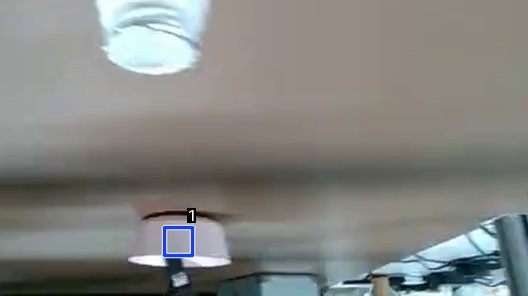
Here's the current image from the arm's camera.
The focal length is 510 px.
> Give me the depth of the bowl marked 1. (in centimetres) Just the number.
55.5
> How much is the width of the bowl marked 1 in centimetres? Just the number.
4.7
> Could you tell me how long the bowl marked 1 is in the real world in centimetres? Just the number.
10.2
